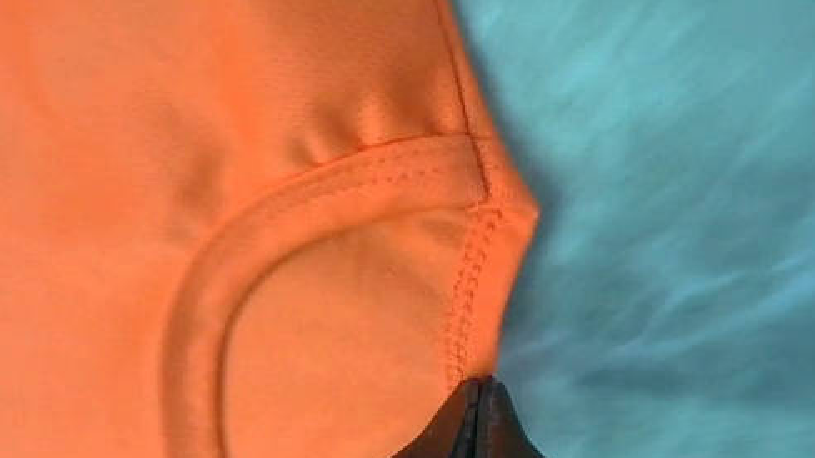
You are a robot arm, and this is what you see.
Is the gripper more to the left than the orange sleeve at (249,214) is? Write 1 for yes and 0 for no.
0
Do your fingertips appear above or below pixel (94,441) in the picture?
Above.
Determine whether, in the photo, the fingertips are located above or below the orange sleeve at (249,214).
Below.
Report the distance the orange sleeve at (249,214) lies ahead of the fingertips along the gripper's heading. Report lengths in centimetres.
Roughly 3.6cm.
